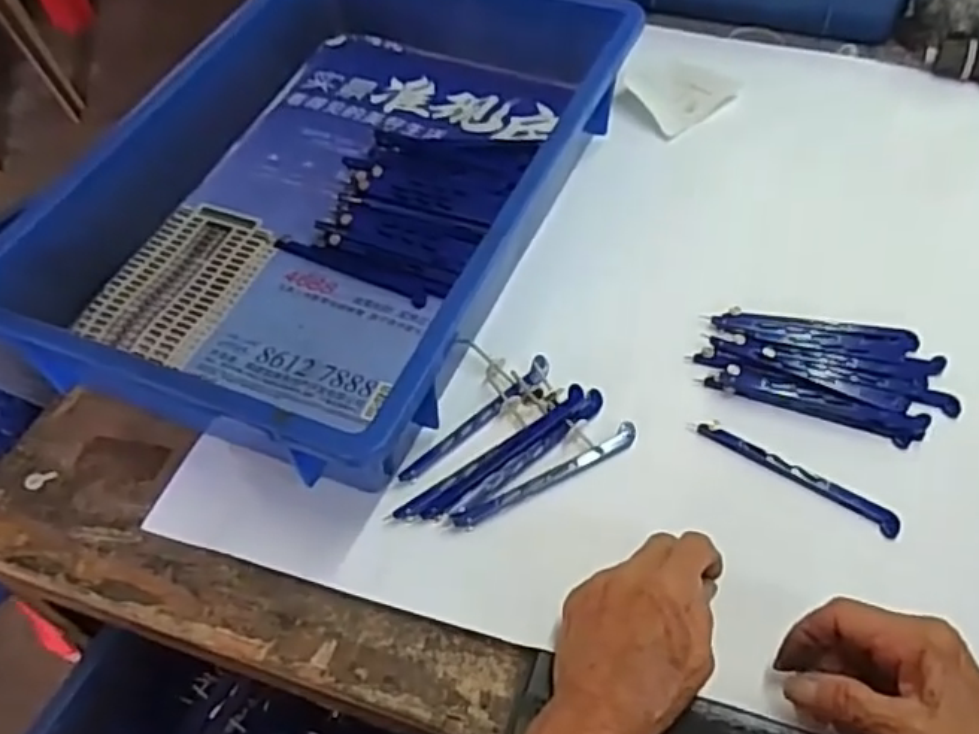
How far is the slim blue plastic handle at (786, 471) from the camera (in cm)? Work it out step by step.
Edges: (703, 423), (900, 532)
Actual span ≈ 12.9 cm
Span in the image = √((900 − 703)² + (532 − 423)²) = 225 px
Focal length ≈ 860 px
Distance = focal length × actual span / span in the image = 860 × 12.9 / 225 = 49.3 cm
